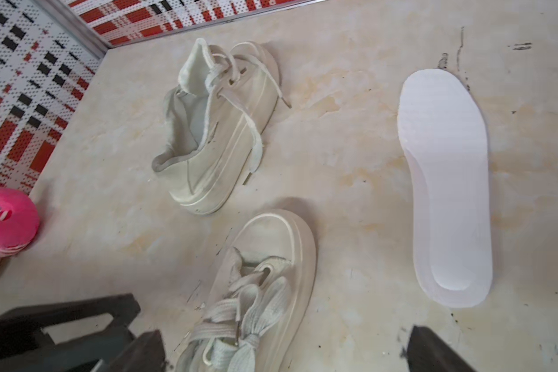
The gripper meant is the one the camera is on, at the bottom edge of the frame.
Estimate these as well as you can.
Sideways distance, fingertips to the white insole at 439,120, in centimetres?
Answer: right: 16.7 centimetres
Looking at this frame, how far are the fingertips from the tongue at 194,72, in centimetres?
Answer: 32.5 centimetres
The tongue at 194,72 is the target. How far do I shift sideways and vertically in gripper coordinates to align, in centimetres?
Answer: left: 10.5 centimetres / up: 4.4 centimetres
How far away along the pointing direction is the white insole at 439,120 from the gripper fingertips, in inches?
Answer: 10.0 inches
